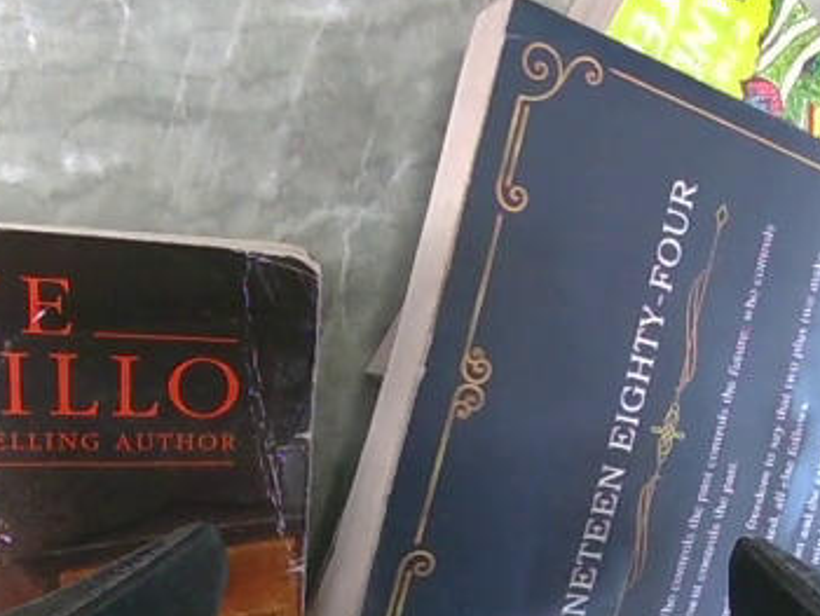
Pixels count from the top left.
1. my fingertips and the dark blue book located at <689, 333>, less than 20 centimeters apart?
yes
